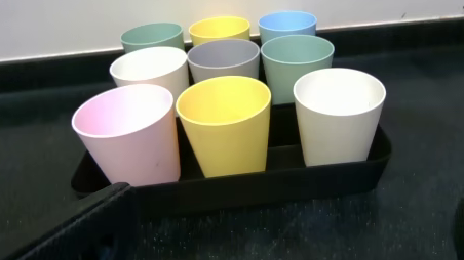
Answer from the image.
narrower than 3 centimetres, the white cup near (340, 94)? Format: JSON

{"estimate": false}

